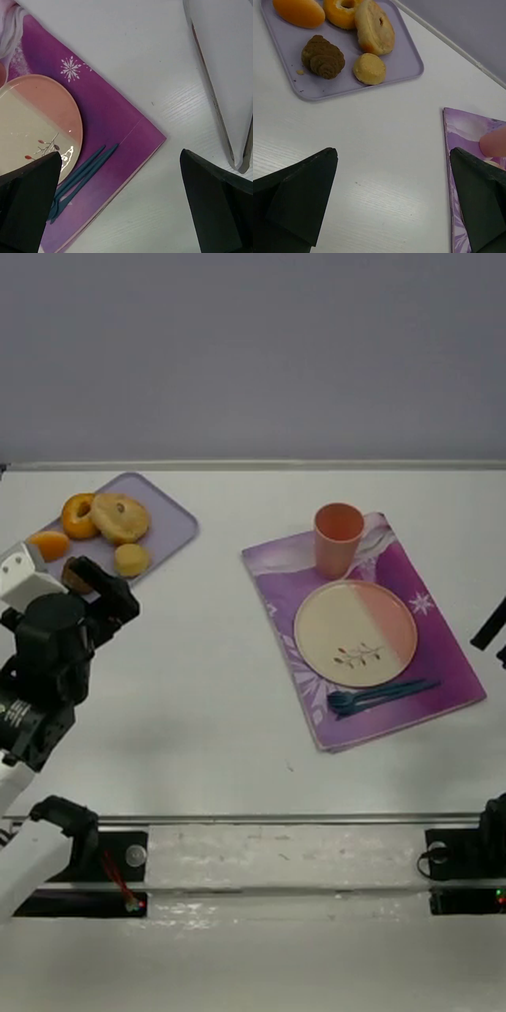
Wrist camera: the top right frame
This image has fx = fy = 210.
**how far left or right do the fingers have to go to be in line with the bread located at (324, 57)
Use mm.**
119mm to the left

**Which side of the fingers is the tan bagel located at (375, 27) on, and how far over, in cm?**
4.4cm to the left

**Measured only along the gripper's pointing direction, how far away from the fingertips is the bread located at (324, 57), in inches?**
8.6in

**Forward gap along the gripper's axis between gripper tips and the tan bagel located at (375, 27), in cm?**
32.2cm

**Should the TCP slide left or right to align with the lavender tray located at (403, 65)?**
Right

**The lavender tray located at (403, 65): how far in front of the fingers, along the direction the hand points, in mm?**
341mm

